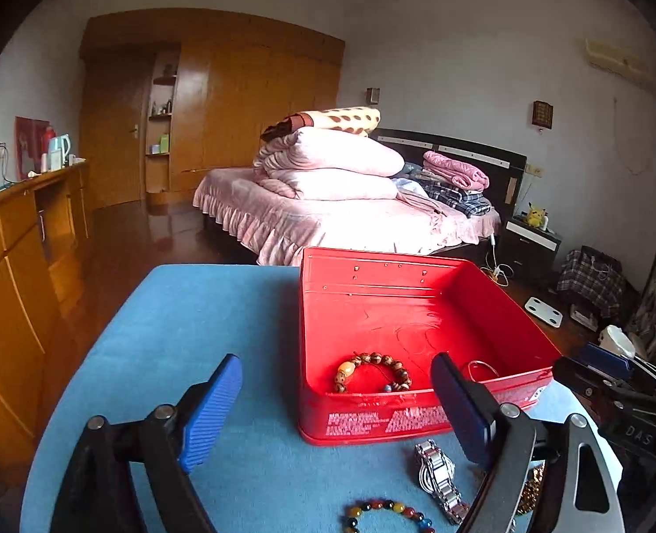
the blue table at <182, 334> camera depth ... 0.261 meters
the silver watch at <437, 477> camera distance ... 0.134 meters
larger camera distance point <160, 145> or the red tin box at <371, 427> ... point <160, 145>
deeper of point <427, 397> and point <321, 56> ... point <321, 56>
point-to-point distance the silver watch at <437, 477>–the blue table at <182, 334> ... 0.279 meters
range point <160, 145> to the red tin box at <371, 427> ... 3.459 meters
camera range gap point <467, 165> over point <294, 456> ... 1.357 meters
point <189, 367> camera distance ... 0.223 meters
